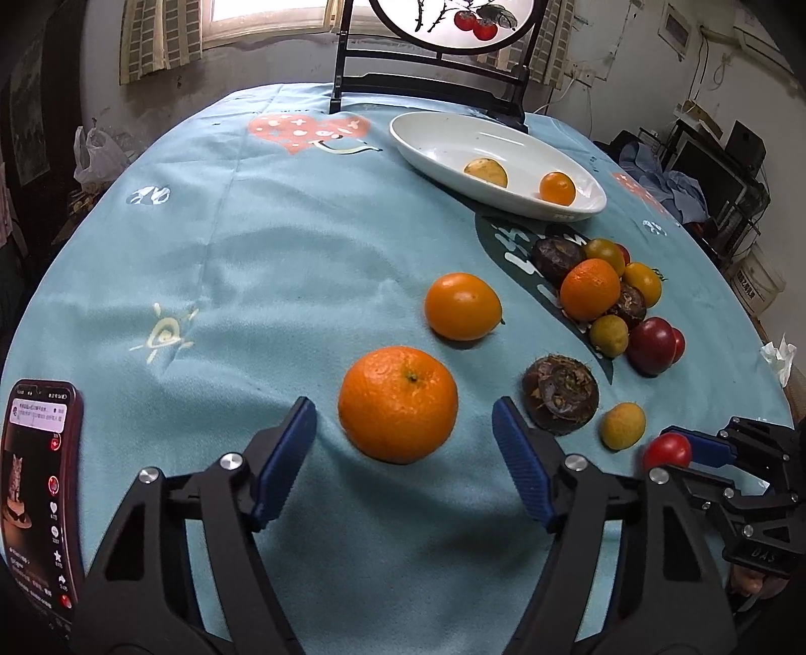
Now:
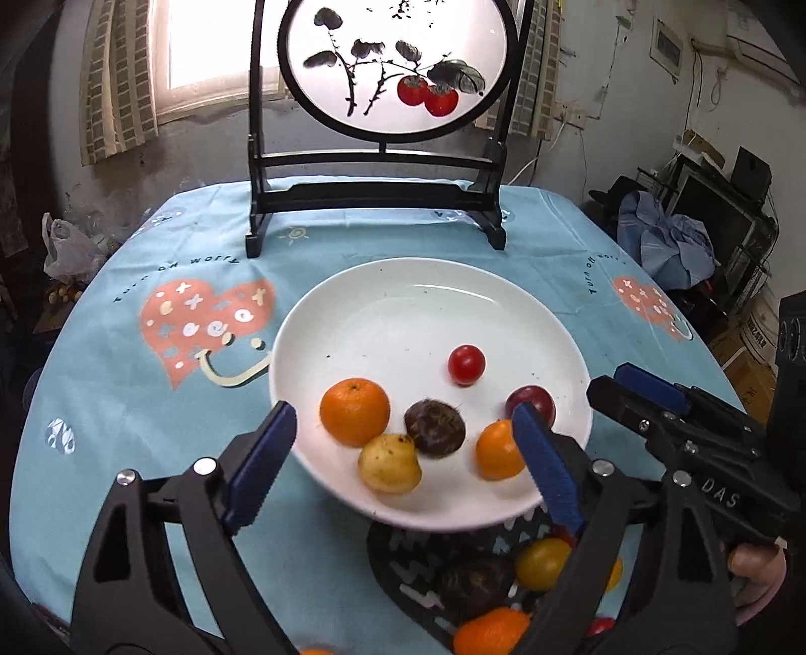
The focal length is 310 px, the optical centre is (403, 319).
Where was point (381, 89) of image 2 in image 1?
[442, 17]
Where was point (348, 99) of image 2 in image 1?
[417, 19]
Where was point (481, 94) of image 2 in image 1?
[514, 30]
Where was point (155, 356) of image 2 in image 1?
[269, 142]
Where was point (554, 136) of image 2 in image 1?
[564, 87]
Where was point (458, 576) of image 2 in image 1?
[547, 243]
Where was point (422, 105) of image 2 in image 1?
[471, 31]
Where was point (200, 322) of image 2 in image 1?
[307, 130]
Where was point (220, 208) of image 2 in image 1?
[291, 94]
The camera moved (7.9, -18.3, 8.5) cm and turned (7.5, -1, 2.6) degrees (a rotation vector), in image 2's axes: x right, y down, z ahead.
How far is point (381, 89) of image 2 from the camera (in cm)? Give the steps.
Same point in image 1: (442, 17)
Lens distortion: too large to triangulate
Depth: about 31.5 cm
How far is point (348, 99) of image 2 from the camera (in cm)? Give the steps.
Same point in image 1: (417, 19)
Lens distortion: too large to triangulate
Depth: about 32.2 cm
